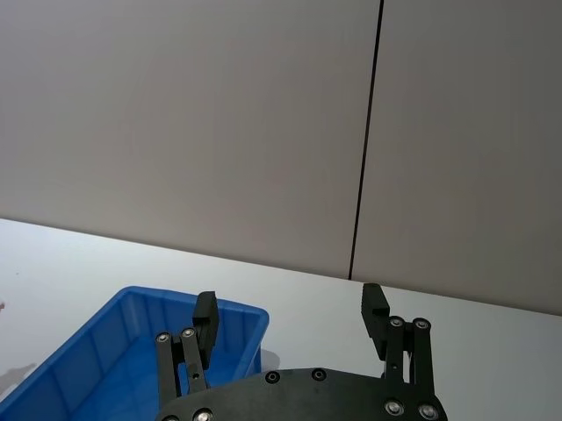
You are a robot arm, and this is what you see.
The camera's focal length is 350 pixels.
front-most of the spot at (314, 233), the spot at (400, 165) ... the spot at (400, 165)
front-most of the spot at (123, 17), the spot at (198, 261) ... the spot at (123, 17)
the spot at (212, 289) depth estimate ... 51.4 centimetres
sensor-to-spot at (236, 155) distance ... 51.7 centimetres
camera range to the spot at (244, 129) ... 49.7 centimetres
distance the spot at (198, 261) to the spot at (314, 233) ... 20.0 centimetres
